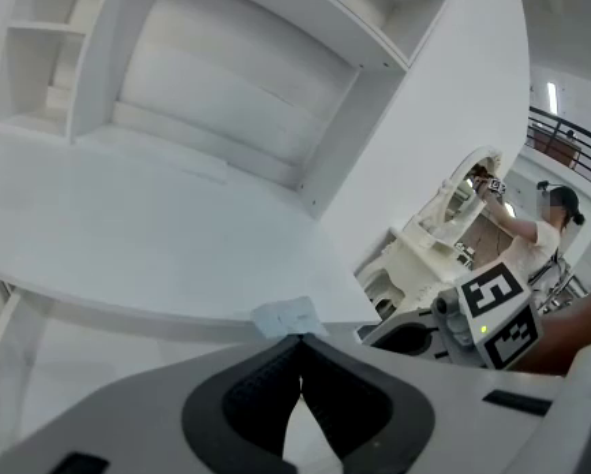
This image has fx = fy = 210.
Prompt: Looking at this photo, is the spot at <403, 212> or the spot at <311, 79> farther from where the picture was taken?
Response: the spot at <403, 212>

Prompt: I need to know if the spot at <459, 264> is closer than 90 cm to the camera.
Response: no

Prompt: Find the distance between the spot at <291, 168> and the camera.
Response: ~75.1 cm

